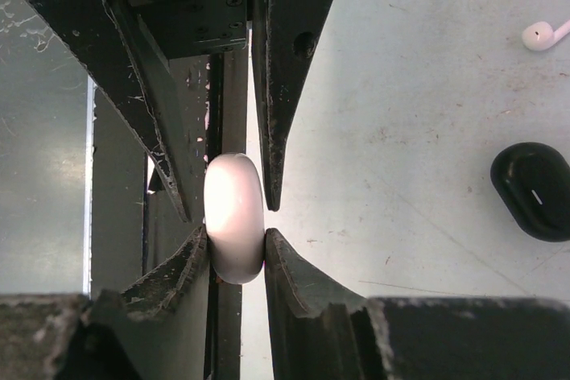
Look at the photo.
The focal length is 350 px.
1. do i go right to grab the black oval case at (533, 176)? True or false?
true
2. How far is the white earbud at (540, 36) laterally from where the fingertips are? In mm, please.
right: 197 mm
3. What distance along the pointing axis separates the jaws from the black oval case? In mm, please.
63 mm
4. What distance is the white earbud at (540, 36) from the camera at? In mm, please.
223 mm
